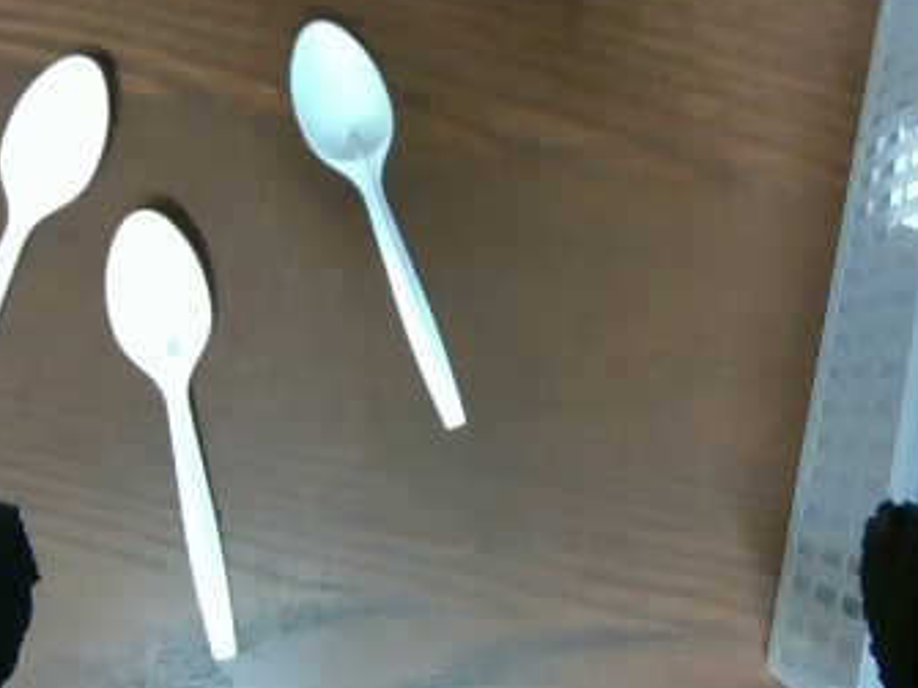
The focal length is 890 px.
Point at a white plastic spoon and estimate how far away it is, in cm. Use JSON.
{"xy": [341, 102], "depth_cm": 35.8}
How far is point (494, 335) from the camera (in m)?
0.359
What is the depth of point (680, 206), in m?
0.375
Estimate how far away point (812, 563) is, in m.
0.334
